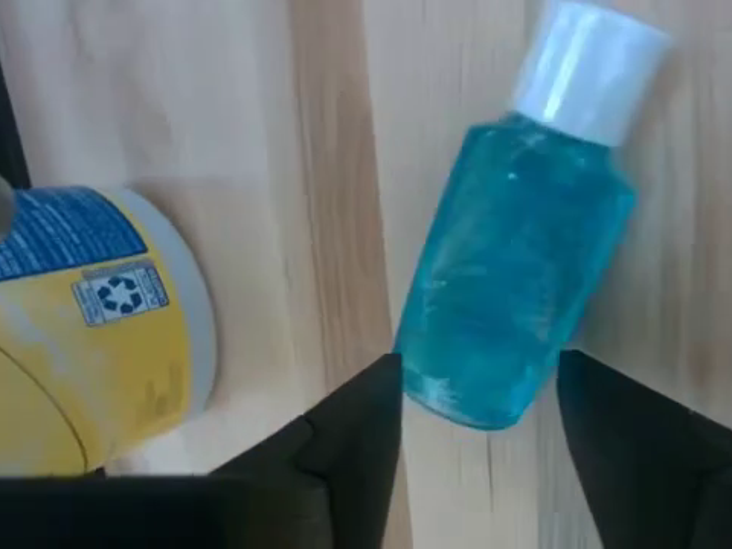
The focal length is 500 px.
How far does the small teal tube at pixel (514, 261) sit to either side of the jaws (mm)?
Right 4 millimeters.
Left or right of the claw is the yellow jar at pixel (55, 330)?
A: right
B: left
B
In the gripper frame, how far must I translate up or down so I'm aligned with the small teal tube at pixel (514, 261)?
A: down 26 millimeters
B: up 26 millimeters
B
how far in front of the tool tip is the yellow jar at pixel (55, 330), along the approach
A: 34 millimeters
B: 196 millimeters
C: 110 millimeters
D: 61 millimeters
A
